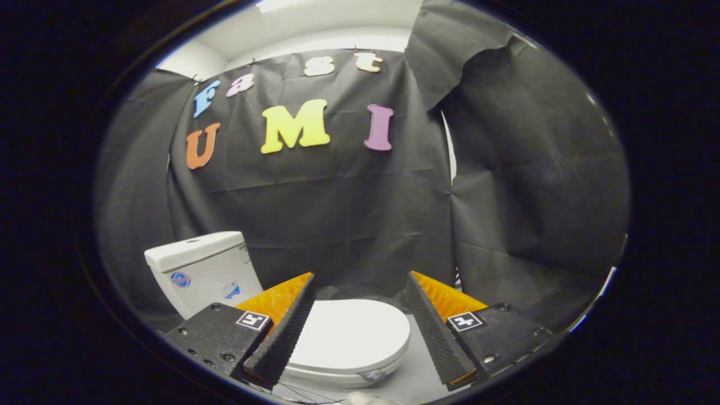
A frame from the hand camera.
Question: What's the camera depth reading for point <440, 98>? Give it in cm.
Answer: 71.9 centimeters

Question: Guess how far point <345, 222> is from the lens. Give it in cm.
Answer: 104.4 centimeters

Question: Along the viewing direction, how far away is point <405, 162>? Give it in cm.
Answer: 100.6 centimeters

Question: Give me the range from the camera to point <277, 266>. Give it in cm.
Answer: 99.6 centimeters

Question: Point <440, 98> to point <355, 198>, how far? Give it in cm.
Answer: 80.7 centimeters

